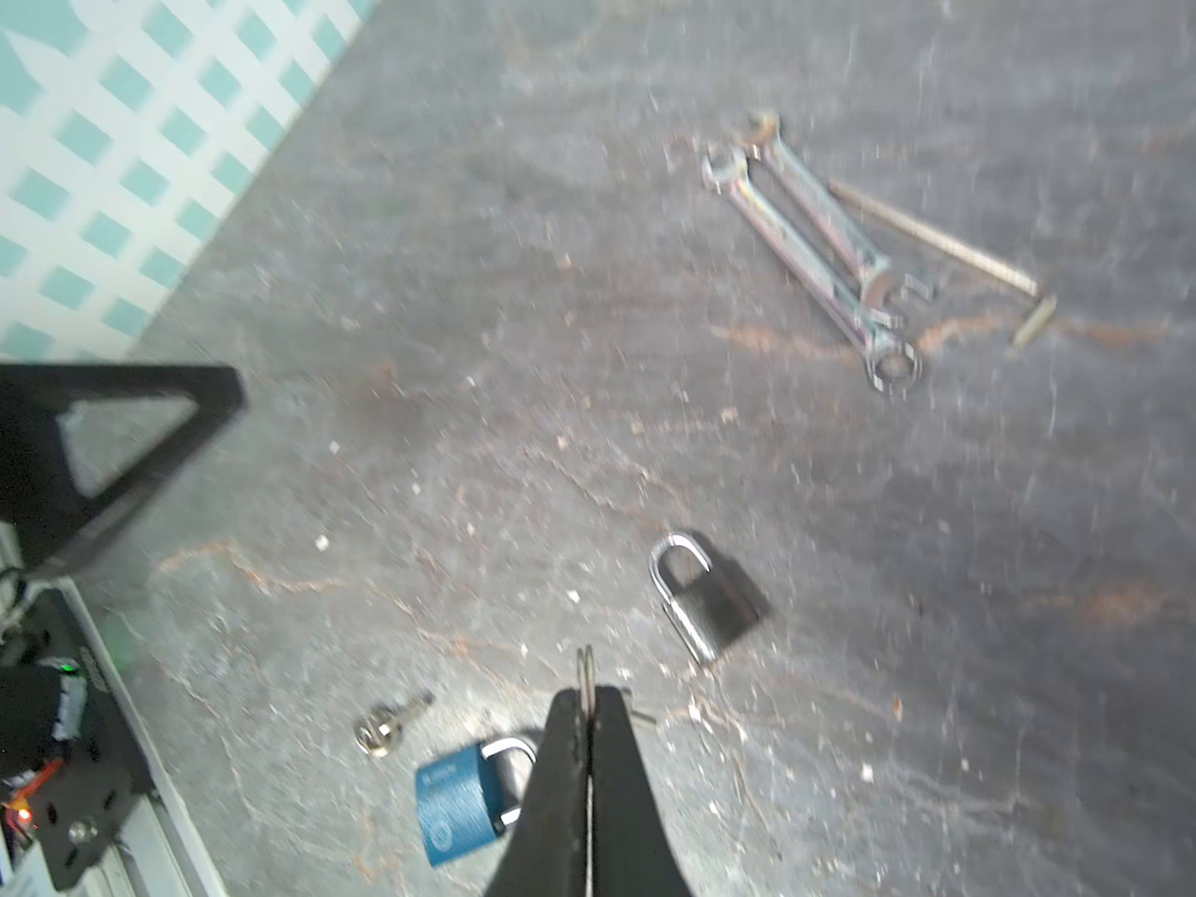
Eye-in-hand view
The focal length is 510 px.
the black padlock at (710, 612), width
A rough figure will do.

Roughly 0.03 m

